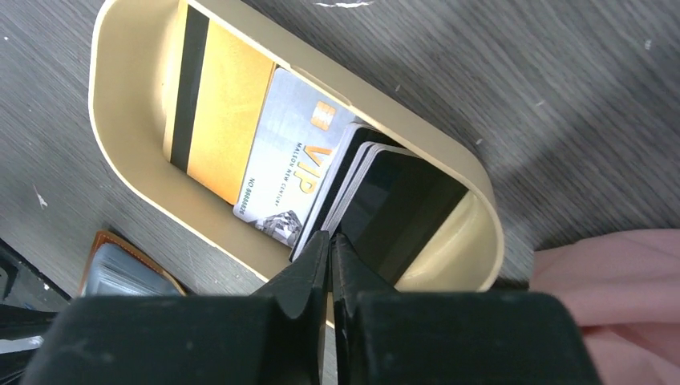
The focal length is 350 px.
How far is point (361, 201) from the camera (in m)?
0.159
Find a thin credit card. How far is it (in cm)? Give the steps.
Pixel: (305, 120)
Opposite edges: (253, 141), (324, 176)
Size in the image = √((324 - 253)² + (176 - 141)²) = 79 px
Real size ≈ 3.7 cm
Depth = focal length × real size / size in the image = 350 × 3.7 / 79 = 16.4 cm
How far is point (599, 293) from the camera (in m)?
0.126
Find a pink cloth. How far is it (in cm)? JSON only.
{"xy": [610, 274], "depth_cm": 13.0}
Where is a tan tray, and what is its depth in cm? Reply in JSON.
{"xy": [456, 265], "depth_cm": 16.1}
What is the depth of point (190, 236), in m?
0.243
